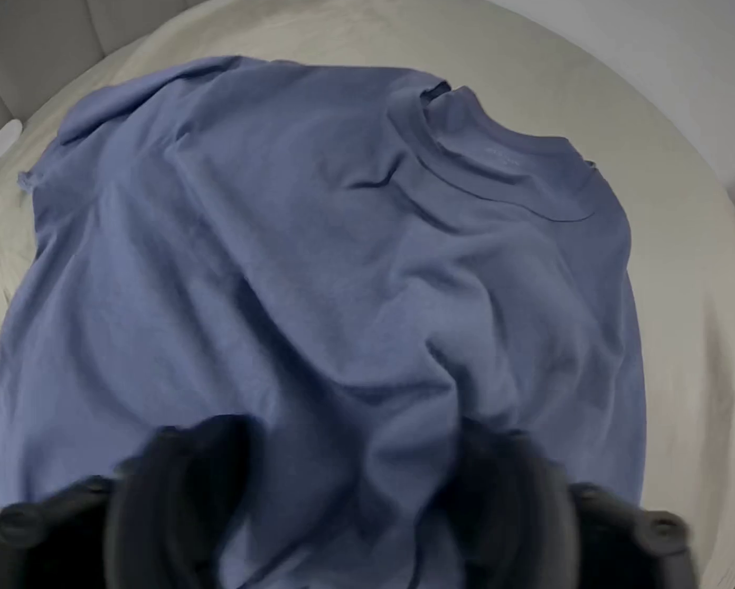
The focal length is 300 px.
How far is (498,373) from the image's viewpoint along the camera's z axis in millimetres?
139

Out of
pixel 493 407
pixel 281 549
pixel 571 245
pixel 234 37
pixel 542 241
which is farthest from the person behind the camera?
pixel 234 37

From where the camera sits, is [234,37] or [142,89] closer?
[142,89]

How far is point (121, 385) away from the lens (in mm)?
96

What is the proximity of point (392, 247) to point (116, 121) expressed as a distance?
0.231 meters

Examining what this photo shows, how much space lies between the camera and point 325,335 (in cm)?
12.6

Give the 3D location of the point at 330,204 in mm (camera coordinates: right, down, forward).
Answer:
(-17, -43, 140)

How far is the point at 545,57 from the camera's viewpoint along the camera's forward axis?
1.061 feet

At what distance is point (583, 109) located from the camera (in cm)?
25.6

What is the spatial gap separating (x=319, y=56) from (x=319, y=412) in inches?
10.97

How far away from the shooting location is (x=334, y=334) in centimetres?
12.5

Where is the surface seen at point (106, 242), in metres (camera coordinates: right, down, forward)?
(-0.135, -0.027, 0.115)

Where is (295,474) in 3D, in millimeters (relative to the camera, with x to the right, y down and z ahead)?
(-30, 78, 112)

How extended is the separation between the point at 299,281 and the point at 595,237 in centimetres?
18.3

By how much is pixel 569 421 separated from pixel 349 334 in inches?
5.54

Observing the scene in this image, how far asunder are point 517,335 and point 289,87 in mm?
216

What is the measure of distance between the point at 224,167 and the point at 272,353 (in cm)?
10.4

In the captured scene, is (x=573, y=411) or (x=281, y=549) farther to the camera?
(x=573, y=411)

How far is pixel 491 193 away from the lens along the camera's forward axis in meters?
0.161

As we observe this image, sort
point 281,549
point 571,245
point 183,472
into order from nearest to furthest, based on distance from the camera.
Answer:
point 183,472
point 281,549
point 571,245

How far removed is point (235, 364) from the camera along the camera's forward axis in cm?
10.6

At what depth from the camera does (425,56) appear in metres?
0.234
